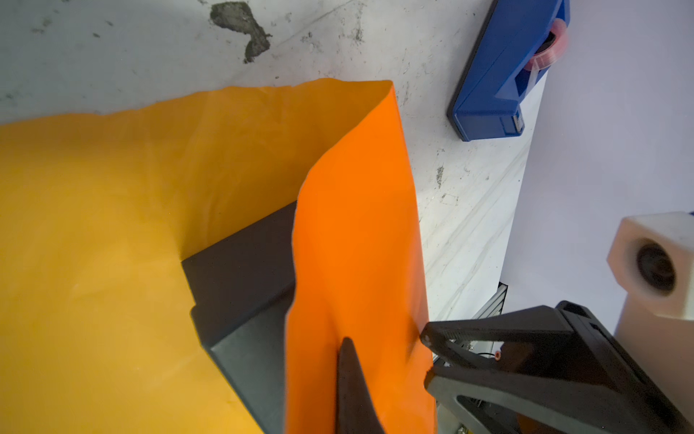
Q1. How far does the camera sit from the surface at (587, 69)?
A: 45.7 cm
B: 25.6 cm
C: 14.3 cm
A1. A

Q2. How far does the camera sit from the surface at (163, 411)?
A: 16.2 cm
B: 5.4 cm
C: 9.3 cm
D: 28.2 cm
A2. A

Q3. How far does the camera sit from the surface at (351, 384)?
A: 14.1 cm
B: 7.0 cm
C: 3.5 cm
A3. B

